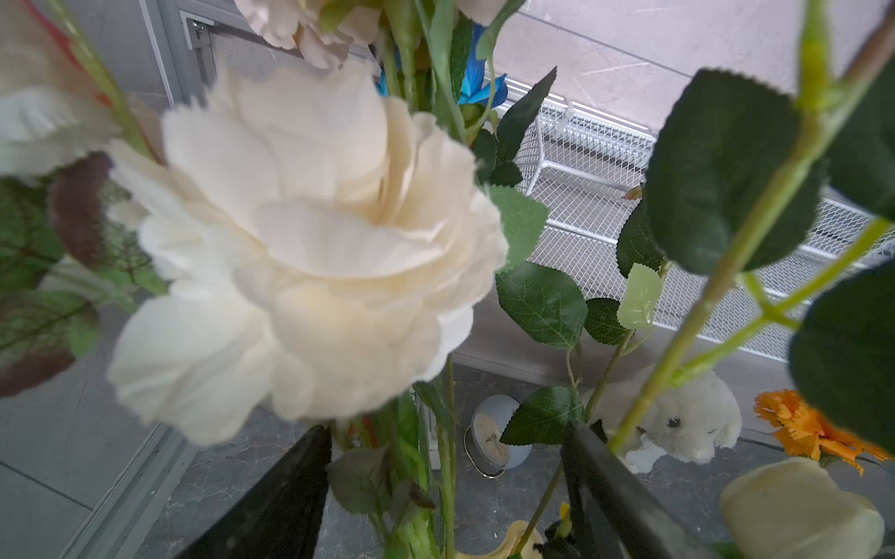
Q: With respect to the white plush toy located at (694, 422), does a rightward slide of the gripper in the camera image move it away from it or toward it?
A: toward it
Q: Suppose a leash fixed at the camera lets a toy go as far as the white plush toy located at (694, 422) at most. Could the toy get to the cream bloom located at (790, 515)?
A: yes
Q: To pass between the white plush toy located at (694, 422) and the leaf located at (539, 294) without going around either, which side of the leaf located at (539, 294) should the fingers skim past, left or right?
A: right
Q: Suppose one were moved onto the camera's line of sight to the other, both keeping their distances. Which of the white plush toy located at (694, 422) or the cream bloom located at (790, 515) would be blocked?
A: the white plush toy
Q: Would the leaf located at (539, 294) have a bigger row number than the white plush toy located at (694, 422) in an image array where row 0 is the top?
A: no
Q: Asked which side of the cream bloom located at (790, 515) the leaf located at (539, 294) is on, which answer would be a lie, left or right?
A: right
